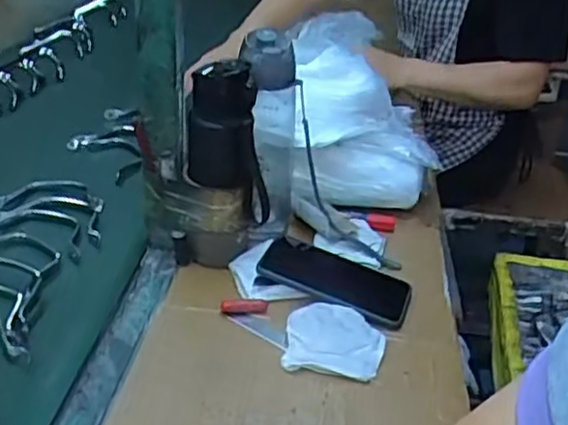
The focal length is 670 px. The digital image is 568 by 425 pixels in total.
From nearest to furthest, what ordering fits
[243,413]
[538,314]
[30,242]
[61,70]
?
[243,413] → [30,242] → [538,314] → [61,70]

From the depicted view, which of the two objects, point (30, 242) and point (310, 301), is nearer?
point (310, 301)

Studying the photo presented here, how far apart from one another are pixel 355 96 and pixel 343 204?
147 millimetres

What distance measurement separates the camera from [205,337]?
677 millimetres

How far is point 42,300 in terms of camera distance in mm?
717

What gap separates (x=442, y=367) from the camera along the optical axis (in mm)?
664

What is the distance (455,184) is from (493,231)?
0.436 feet

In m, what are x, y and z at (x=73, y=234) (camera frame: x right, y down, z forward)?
(-0.250, 0.026, 0.799)

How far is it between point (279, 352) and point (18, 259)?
1.009 ft

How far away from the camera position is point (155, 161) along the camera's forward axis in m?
0.736

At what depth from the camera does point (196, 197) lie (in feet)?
2.380

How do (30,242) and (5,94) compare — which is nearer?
(30,242)

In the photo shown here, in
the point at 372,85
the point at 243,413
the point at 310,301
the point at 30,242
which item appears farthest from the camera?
the point at 372,85

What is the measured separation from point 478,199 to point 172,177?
2.748 ft

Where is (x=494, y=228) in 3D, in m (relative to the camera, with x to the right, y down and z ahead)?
(0.424, 0.032, 1.356)

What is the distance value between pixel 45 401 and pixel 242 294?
8.65 inches

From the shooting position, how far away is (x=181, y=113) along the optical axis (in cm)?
70.4

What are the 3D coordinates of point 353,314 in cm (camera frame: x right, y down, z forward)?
(7.2, 10.5, 69.5)

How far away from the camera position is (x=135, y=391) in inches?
23.70

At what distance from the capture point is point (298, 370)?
0.633 metres

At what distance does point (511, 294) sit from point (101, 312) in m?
0.667

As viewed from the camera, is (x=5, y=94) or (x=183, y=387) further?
(x=5, y=94)

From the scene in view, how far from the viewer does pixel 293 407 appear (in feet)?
1.964
